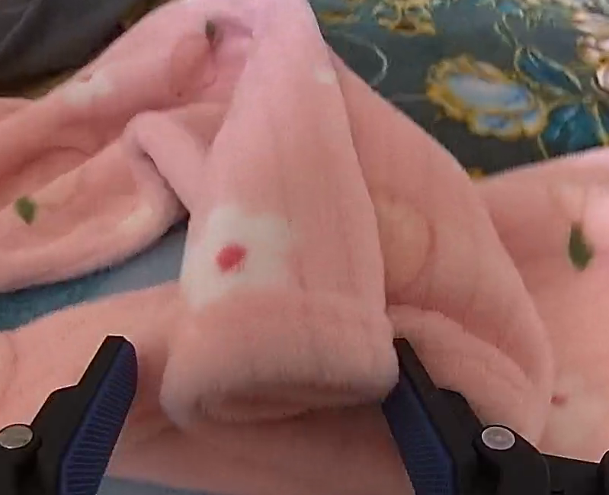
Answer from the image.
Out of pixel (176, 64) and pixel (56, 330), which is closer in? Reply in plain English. Out of pixel (176, 64) and pixel (56, 330), closest to the camera is pixel (56, 330).
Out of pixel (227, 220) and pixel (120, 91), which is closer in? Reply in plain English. Out of pixel (227, 220) and pixel (120, 91), closest to the camera is pixel (227, 220).
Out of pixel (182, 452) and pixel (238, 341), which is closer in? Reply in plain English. Out of pixel (182, 452) and pixel (238, 341), closest to the camera is pixel (238, 341).
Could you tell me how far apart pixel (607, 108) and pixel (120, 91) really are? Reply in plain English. Going straight from pixel (607, 108) to pixel (120, 91) covers 28.1 centimeters.
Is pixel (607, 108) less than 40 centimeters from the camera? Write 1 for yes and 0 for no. 1
